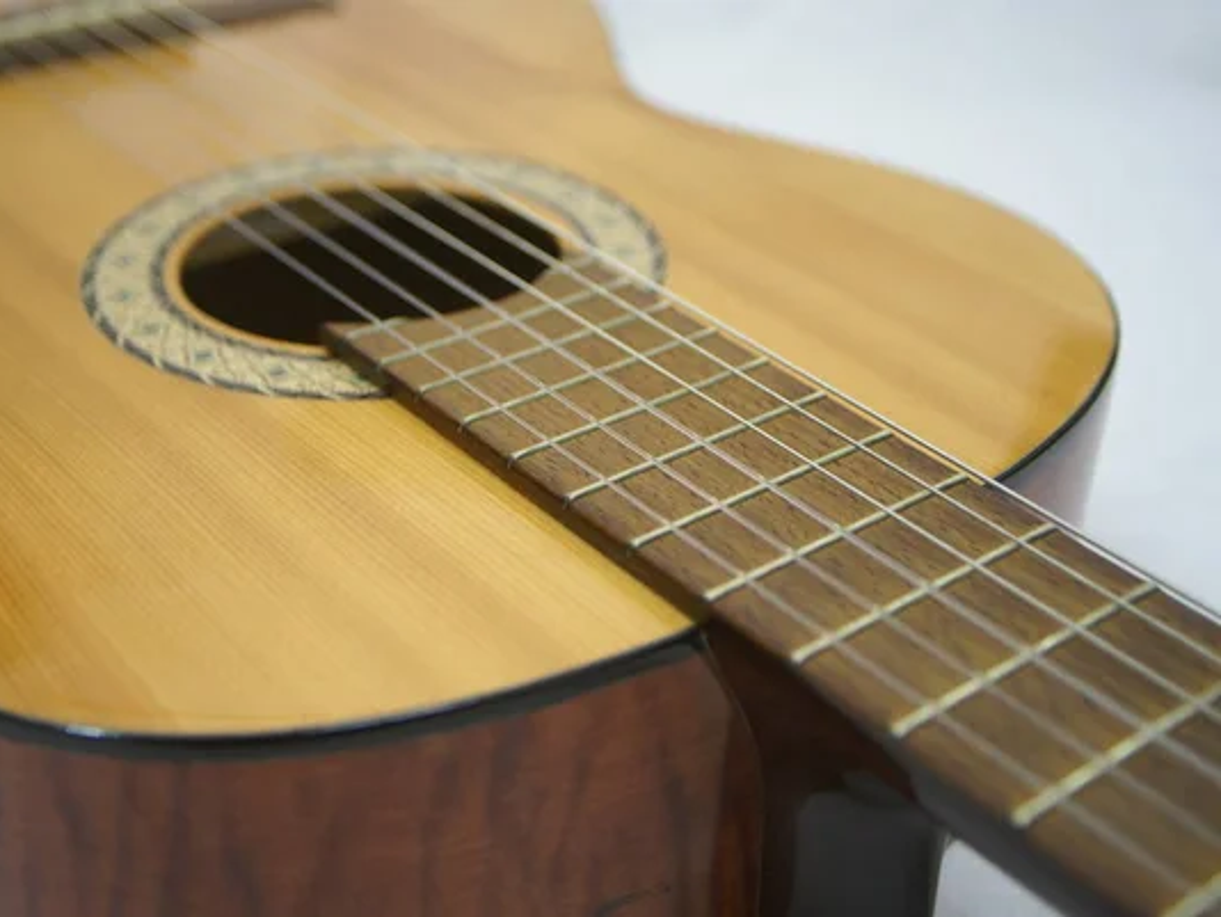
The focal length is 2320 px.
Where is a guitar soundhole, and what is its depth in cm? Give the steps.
Position in the image: (366, 266)
Opposite edges: (184, 280), (554, 238)
Size in pixels = sqrt((554 - 184)**2 + (280 - 238)**2) = 372 px
Physical size ~ 9.4 cm
Depth = focal length * physical size / size in pixels = 2320 * 9.4 / 372 = 58.6 cm
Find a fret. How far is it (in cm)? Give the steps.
Position in the image: (760, 490)
Opposite edges: (632, 545), (888, 435)
Size in pixels = sqrt((888 - 632)**2 + (545 - 435)**2) = 279 px
Physical size ~ 5.1 cm
Depth = focal length * physical size / size in pixels = 2320 * 5.1 / 279 = 42.4 cm
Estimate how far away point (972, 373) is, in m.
0.474
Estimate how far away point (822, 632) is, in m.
0.387
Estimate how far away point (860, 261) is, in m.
0.529
